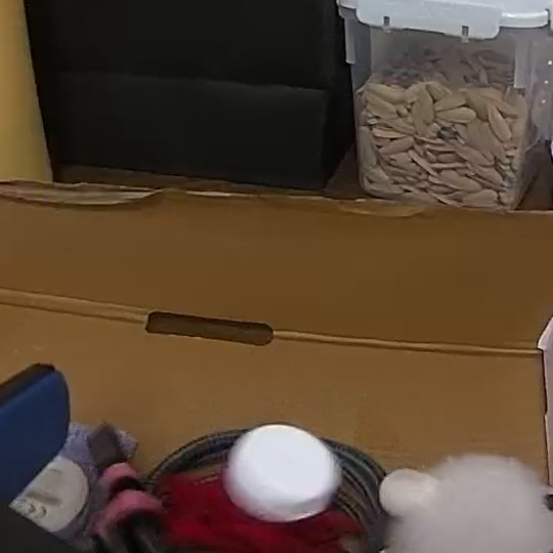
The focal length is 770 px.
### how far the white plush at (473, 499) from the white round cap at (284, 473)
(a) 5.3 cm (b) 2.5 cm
(a) 5.3 cm

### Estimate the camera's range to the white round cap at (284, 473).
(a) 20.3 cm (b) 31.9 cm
(a) 20.3 cm

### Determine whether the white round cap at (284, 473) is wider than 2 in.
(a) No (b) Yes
(a) No

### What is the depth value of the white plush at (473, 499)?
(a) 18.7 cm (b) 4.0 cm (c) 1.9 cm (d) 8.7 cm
(a) 18.7 cm

